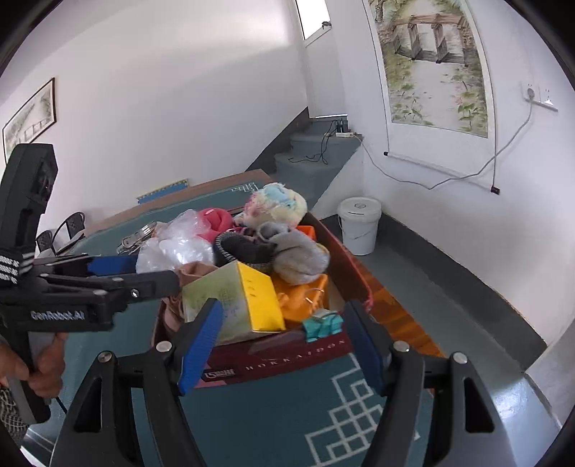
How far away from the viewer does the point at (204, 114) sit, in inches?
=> around 68.5 inches
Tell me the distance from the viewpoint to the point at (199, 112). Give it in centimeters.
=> around 171.3 centimeters
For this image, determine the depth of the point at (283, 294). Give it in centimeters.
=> around 17.0 centimeters
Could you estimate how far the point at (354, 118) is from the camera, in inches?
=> around 53.8 inches
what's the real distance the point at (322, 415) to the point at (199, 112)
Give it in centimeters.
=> around 226.0 centimeters
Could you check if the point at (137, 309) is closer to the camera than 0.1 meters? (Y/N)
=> N
